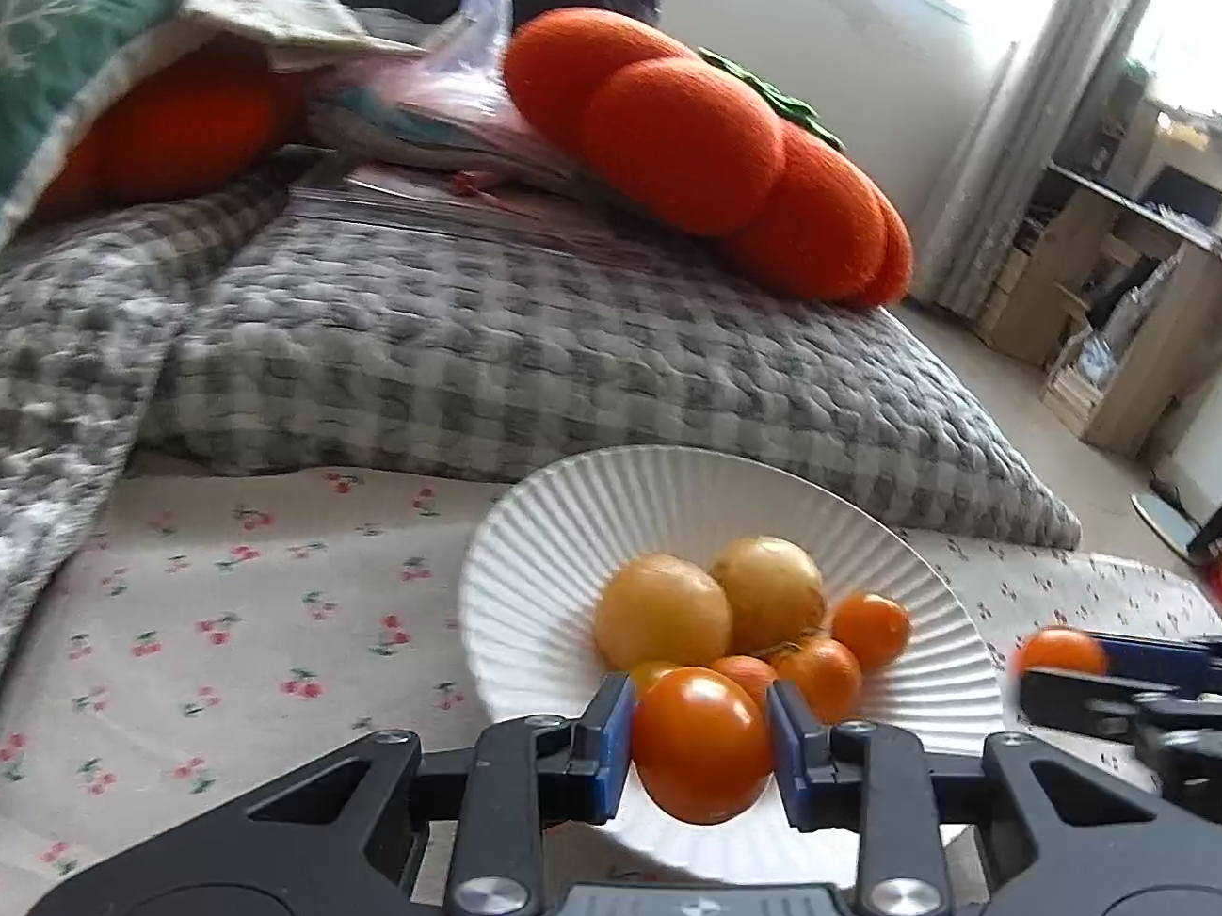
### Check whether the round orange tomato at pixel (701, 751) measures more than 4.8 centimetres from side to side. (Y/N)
N

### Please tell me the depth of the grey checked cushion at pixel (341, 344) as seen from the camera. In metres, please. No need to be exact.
I'd say 0.28 metres.

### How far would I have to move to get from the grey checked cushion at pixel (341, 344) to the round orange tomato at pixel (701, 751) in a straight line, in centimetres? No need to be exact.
Approximately 26 centimetres.

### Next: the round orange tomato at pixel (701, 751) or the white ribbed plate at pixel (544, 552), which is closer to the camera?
The round orange tomato is the nearer one.

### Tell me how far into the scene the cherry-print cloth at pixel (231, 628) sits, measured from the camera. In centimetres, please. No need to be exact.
I'd say 22 centimetres.

